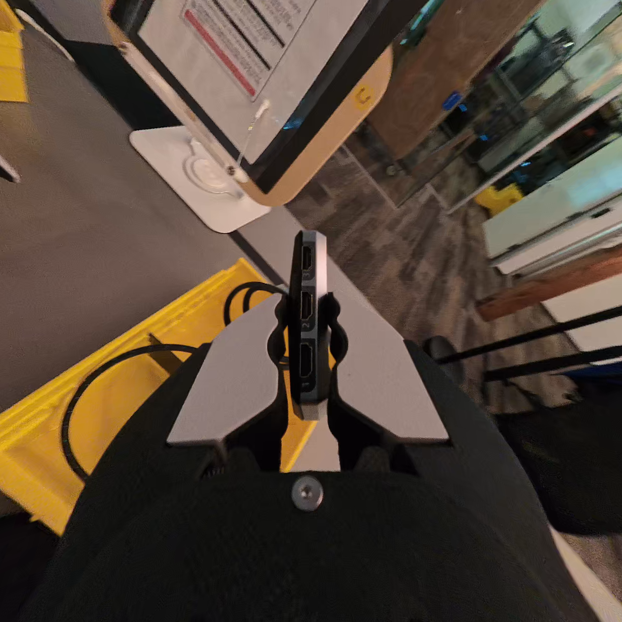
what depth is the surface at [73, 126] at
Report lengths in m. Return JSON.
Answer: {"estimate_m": 0.397}
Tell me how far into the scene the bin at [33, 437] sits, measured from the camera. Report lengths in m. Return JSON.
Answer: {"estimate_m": 0.241}
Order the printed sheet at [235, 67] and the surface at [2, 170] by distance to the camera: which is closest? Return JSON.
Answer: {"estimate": "surface at [2, 170]"}
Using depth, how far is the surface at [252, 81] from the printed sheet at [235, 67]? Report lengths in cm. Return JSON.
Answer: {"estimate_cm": 2.5}
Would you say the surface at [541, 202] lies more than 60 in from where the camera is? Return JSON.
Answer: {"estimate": true}
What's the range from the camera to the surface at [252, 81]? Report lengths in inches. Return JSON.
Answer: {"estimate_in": 12.5}
